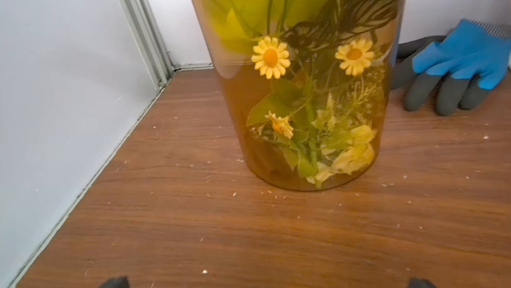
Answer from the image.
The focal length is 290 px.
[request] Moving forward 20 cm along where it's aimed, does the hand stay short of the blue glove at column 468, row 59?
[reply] Yes.
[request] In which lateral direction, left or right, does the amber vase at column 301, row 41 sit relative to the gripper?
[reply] right
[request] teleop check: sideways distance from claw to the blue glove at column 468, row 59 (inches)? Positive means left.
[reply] -9.1
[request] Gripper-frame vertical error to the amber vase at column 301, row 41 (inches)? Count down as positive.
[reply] -1.9
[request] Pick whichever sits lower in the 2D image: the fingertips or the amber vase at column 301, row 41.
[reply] The fingertips.
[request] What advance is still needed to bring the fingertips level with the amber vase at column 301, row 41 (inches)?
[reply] 4.7
